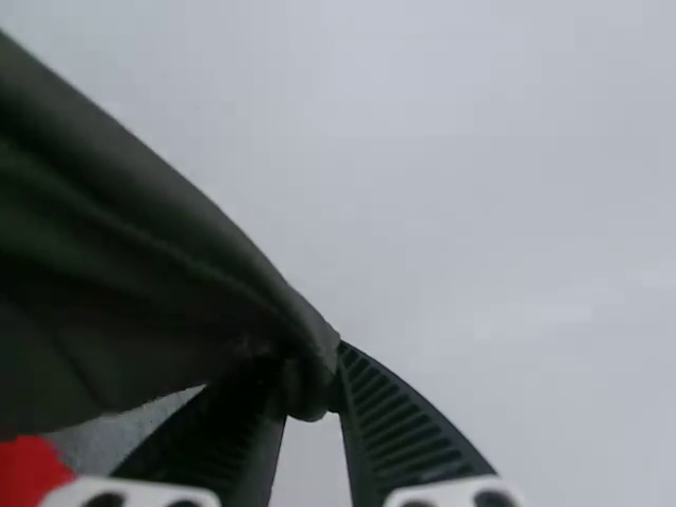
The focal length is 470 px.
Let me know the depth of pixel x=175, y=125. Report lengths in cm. 42 cm.
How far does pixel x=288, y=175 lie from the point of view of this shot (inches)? 17 in.
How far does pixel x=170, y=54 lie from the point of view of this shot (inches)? 16 in.
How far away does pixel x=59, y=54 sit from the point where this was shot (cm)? 39 cm.
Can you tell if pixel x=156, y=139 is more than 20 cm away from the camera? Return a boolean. True
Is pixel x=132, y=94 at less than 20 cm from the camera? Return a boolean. False
